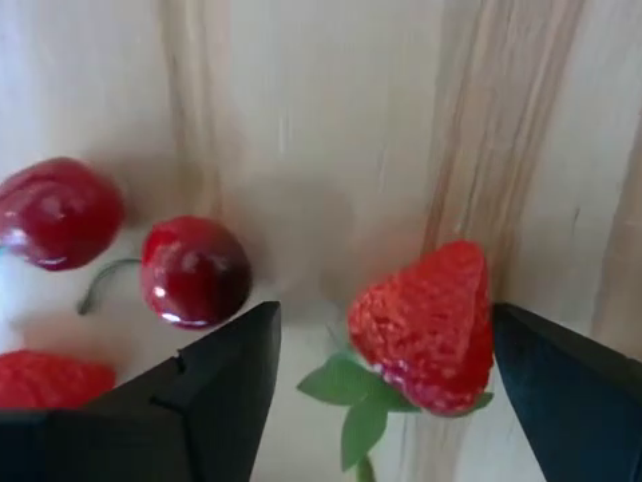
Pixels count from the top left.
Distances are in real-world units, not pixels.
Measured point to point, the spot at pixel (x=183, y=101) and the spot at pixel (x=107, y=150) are 0.022 m apart.
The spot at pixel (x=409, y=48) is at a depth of 0.090 m.
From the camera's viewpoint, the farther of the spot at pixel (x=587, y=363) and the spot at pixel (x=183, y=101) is the spot at pixel (x=183, y=101).
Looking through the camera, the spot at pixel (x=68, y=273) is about 0.113 m away.
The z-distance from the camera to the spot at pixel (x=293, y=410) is 0.121 m.
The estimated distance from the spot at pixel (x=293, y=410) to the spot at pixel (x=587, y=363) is 0.079 m.
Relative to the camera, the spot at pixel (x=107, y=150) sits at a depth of 0.102 m.
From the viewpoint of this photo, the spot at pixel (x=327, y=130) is 0.096 m away.
